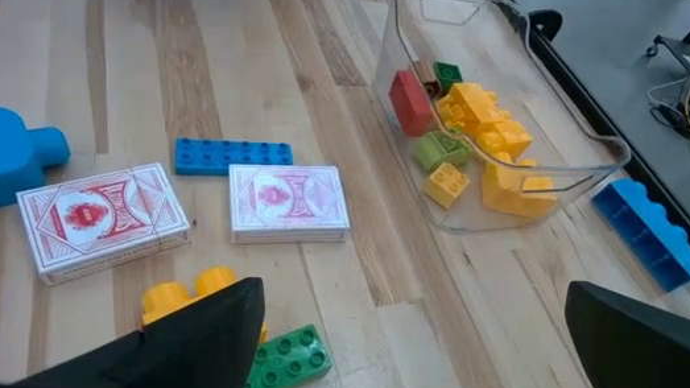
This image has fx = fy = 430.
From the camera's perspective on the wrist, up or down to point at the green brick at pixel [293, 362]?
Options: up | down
down

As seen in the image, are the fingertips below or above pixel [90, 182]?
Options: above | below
below

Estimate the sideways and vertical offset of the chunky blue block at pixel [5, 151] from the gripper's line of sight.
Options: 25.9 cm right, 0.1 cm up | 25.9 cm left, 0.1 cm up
25.9 cm left, 0.1 cm up

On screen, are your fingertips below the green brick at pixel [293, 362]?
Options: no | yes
no

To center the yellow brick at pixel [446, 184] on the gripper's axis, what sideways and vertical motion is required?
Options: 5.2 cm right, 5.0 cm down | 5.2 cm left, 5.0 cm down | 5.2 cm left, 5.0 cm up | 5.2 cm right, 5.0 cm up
5.2 cm right, 5.0 cm down

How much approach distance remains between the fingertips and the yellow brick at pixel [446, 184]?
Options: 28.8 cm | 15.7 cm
28.8 cm

